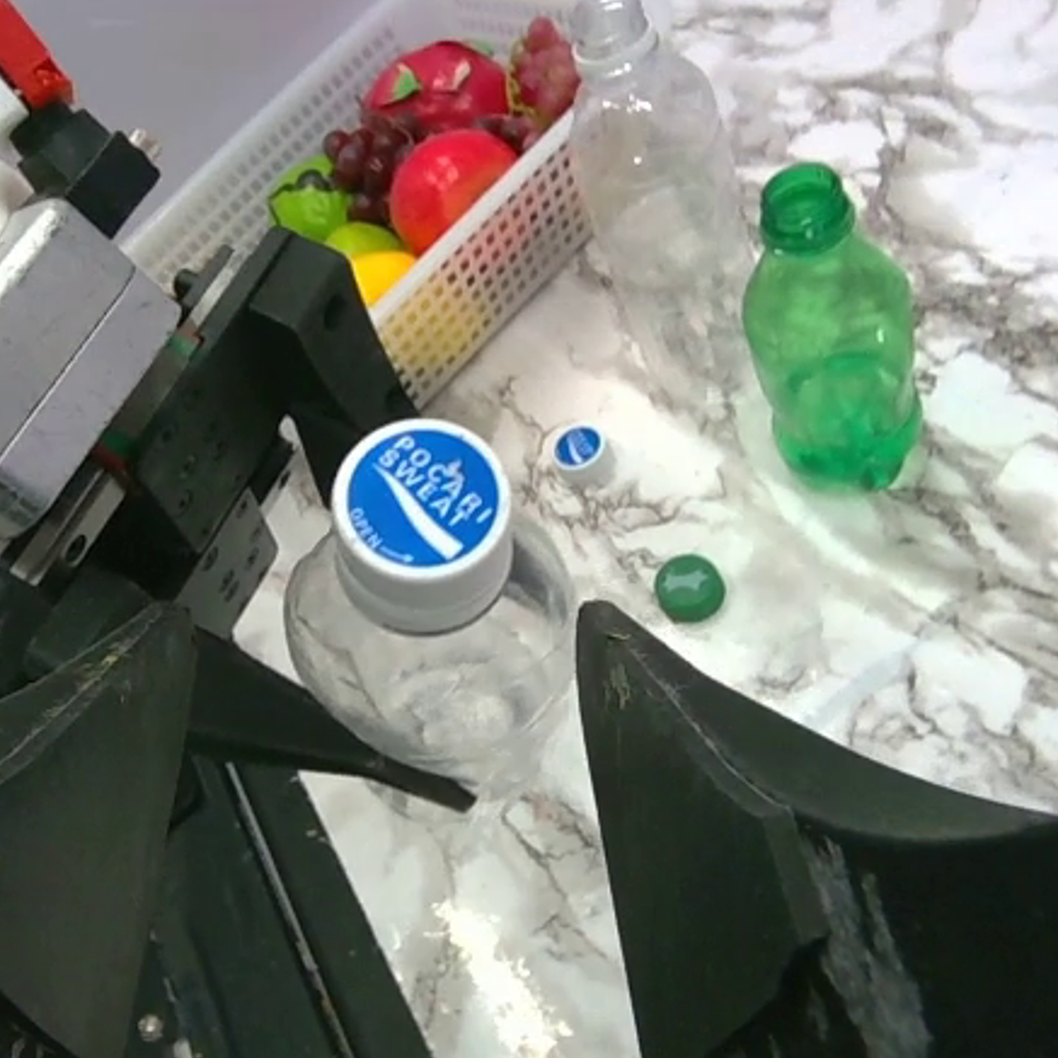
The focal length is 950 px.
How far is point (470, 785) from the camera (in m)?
0.237
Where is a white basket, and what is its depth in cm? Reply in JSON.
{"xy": [524, 228], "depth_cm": 53.6}
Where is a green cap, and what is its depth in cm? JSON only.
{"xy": [691, 591], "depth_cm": 42.2}
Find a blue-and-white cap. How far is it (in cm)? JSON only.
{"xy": [422, 495], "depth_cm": 15.2}
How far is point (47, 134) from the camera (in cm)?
13.5
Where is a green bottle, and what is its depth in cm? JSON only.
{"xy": [826, 301], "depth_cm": 33.9}
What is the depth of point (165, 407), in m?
0.180
